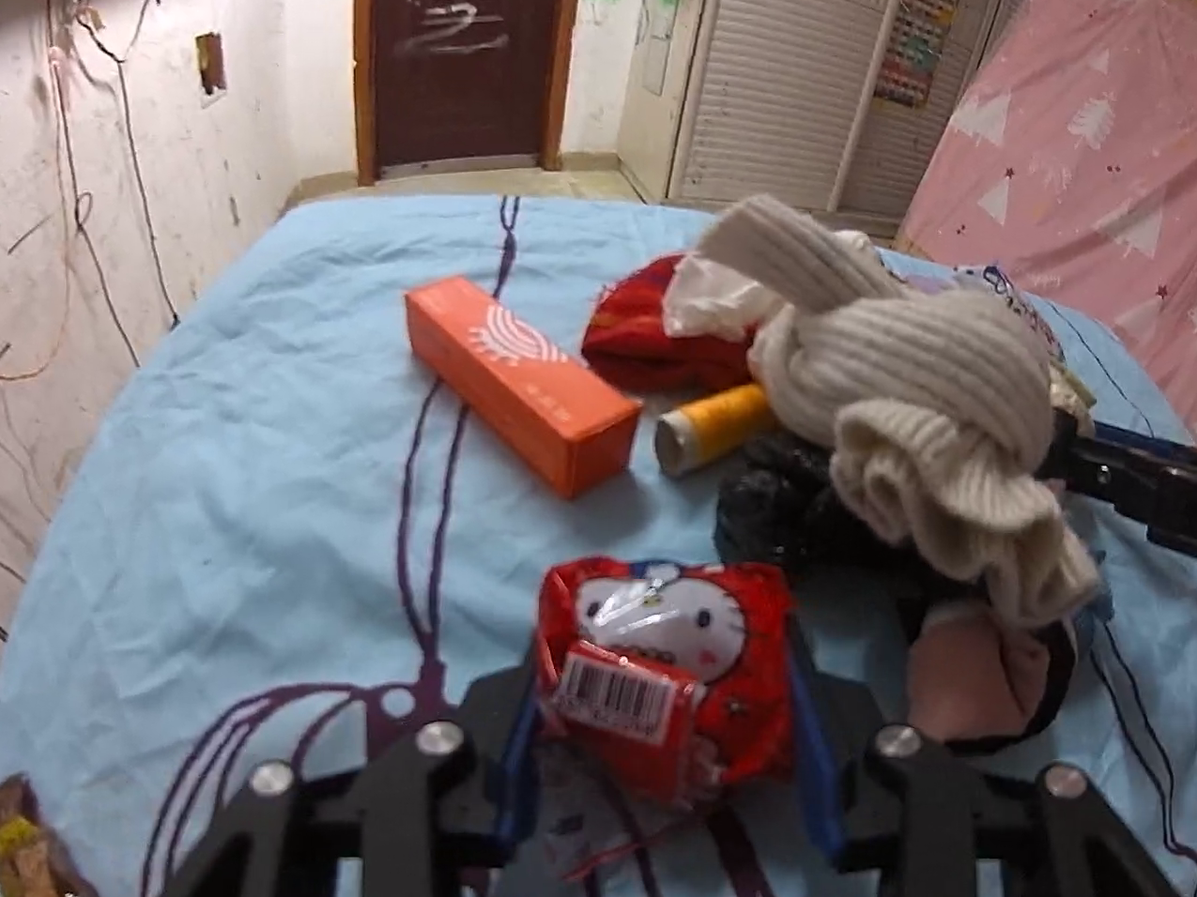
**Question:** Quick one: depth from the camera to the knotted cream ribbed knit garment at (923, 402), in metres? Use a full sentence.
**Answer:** The camera is separated from the knotted cream ribbed knit garment at (923, 402) by 0.111 m.

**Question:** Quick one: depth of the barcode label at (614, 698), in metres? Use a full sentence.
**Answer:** The camera is separated from the barcode label at (614, 698) by 0.096 m.

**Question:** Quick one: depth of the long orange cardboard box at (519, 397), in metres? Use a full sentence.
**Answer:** The camera is separated from the long orange cardboard box at (519, 397) by 0.147 m.

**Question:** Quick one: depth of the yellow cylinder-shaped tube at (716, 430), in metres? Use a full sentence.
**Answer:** The camera is separated from the yellow cylinder-shaped tube at (716, 430) by 0.164 m.

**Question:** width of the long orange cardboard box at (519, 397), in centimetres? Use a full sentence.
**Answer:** The physical width of the long orange cardboard box at (519, 397) comes out to 3.1 cm.

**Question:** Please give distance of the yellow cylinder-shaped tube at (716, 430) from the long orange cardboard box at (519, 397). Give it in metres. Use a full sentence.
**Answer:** The long orange cardboard box at (519, 397) lies at a distance from the yellow cylinder-shaped tube at (716, 430) of about 0.056 m.

